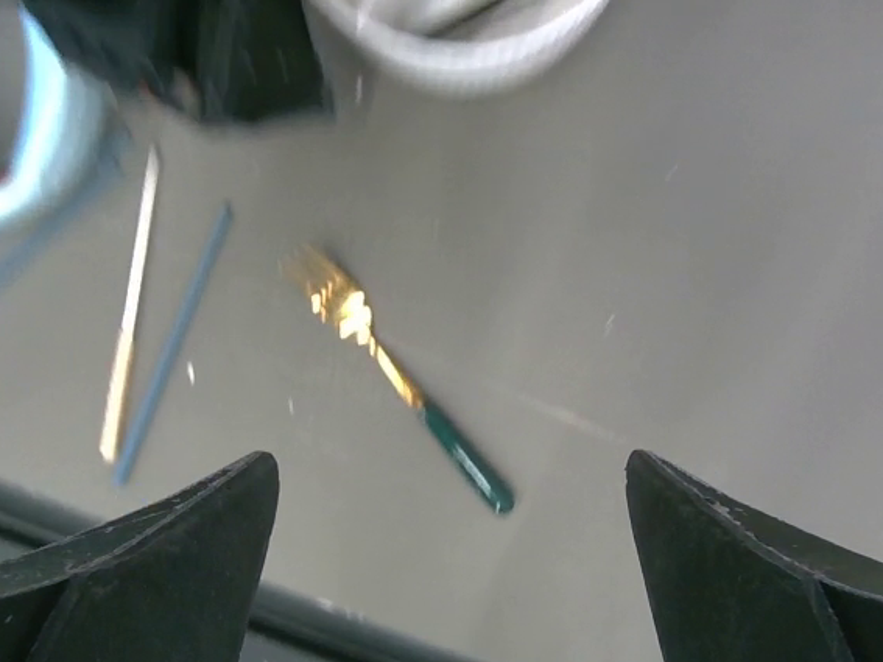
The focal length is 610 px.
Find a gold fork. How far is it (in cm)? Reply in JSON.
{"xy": [335, 296], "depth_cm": 34.5}
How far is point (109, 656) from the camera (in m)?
0.077
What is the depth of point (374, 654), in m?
0.411
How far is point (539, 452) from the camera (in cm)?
36.5
